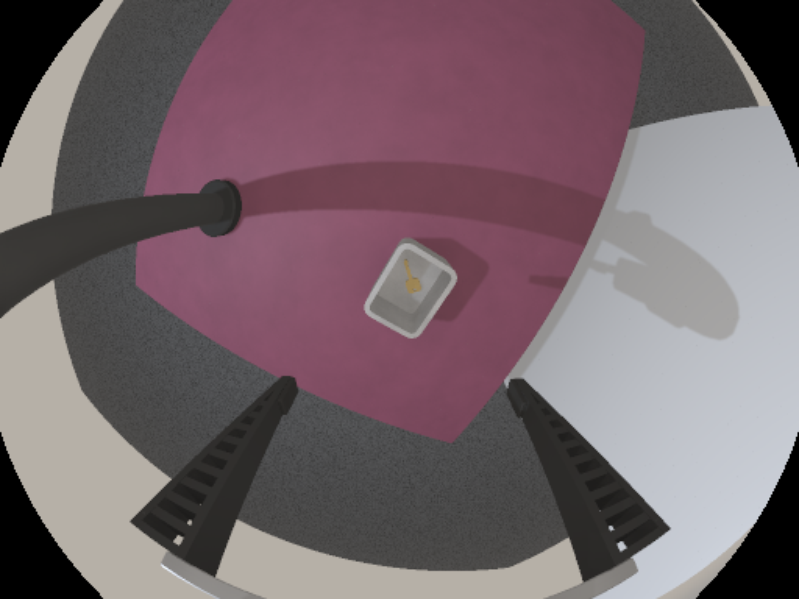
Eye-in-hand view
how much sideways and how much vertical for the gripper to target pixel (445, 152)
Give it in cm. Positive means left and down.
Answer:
-5, -16
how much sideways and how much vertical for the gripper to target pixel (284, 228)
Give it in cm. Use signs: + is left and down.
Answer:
+17, -6
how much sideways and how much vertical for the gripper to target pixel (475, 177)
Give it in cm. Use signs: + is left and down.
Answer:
-9, -12
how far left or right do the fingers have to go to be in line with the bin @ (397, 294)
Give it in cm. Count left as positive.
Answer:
+1
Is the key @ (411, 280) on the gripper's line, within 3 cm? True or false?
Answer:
True
